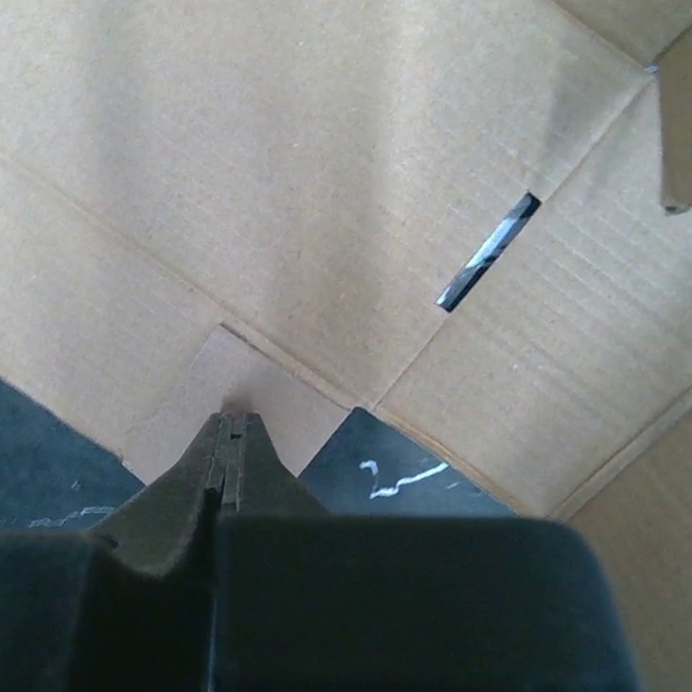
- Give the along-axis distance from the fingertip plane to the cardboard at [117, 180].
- 3.9 centimeters
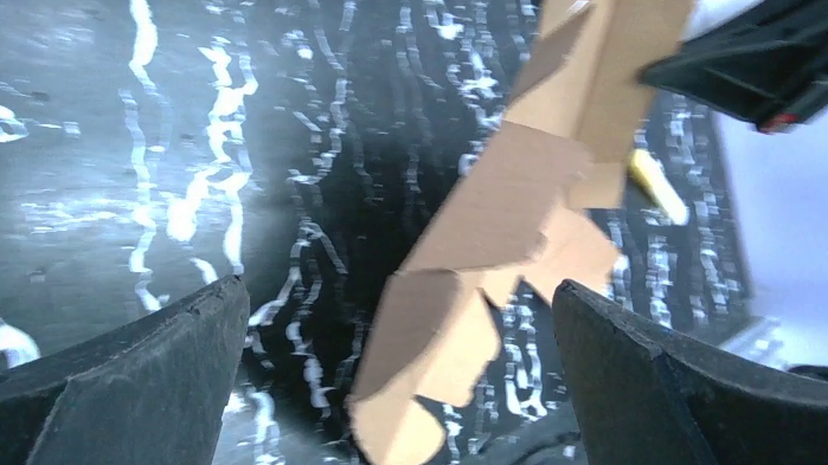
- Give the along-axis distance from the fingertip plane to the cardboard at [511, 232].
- 3.9 centimeters
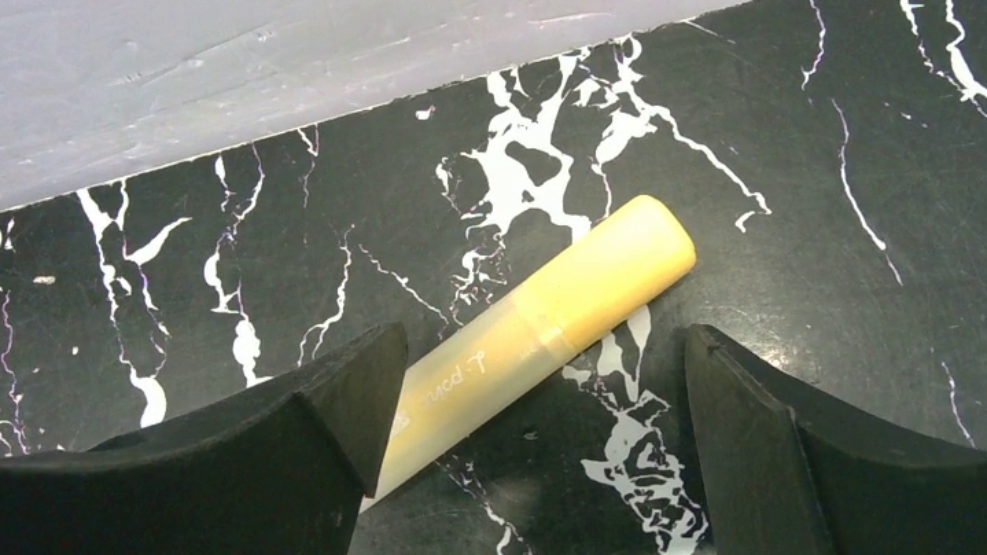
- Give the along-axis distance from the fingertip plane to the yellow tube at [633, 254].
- 1.5 centimeters
